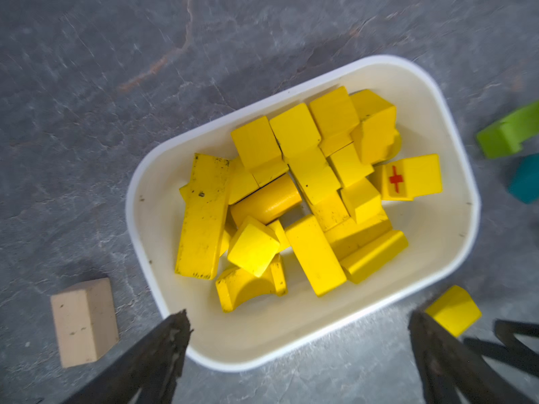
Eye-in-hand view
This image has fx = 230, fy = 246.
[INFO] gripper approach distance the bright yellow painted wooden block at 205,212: 3.7 inches
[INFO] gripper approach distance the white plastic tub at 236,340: 2.0 inches
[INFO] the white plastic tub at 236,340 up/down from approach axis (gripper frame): Down 3.4 inches
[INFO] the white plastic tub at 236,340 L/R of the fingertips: Left
